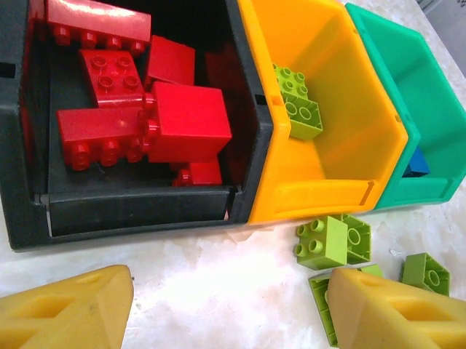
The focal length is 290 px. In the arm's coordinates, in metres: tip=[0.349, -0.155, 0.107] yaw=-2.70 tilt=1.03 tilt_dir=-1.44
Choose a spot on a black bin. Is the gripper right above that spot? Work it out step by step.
Black bin: at (138, 207)
Where the gripper would land: (158, 302)
Gap right in the image ≈ -0.025 m
Gap up in the image ≈ 0.040 m
Image right, in the arm's axes = (cos(yaw), sin(yaw)) = (cos(-2.70), sin(-2.70)) = (-0.904, -0.427)
Image up, in the arm's axes = (-sin(yaw), cos(yaw)) = (0.427, -0.904)
Move = gap right × image right + gap up × image up = -0.025 × (-0.904, -0.427) + 0.040 × (0.427, -0.904) = (0.040, -0.025) m
New position = tip + move = (0.349, -0.155) + (0.040, -0.025) = (0.389, -0.180) m
Distance to move = √(0.040² + (-0.025)²) = 0.047 m
Lined up (within 0.02 m)? 0.047 ≥ 0.02, so no
